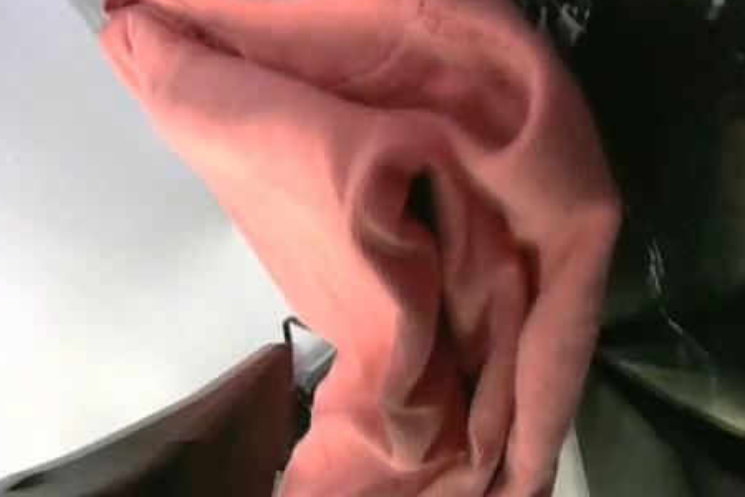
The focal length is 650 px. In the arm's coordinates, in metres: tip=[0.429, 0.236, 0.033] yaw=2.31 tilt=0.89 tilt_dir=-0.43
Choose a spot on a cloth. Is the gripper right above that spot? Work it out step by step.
Cloth: at (391, 135)
Spot straight below the gripper: (507, 282)
Error right in the image: about -0.012 m
Error up in the image: about 0.069 m
Image right, in the arm's axes = (cos(yaw), sin(yaw)) = (cos(2.31), sin(2.31)) = (-0.674, 0.739)
Image up, in the arm's axes = (-sin(yaw), cos(yaw)) = (-0.739, -0.674)
Move = error right * image right + error up * image up = -0.012 * (-0.674, 0.739) + 0.069 * (-0.739, -0.674) = (-0.043, -0.055) m
Target = tip + move = (0.429, 0.236) + (-0.043, -0.055) = (0.386, 0.181) m
Length of the move = sqrt((-0.043)^2 + (-0.055)^2) = 0.070 m
Lined up (within 0.02 m)? 0.070 >= 0.02, so no
